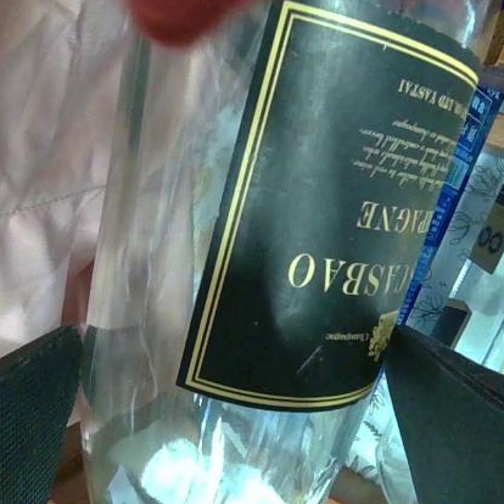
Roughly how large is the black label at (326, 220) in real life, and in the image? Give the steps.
Physical size ≈ 8.0 cm
Edges: (276, 408), (383, 10)
Size in the image = √((383 - 276)² + (408 - 10)²) = 412 px
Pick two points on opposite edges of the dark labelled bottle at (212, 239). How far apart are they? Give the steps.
Physical size ≈ 7.1 cm
Edges: (104, 207), (402, 297)
Size in the image = √((402 - 104)² + (297 - 207)²) = 311 px
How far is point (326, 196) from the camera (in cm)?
9.9
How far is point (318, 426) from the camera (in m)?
0.122
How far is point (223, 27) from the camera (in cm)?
9.4
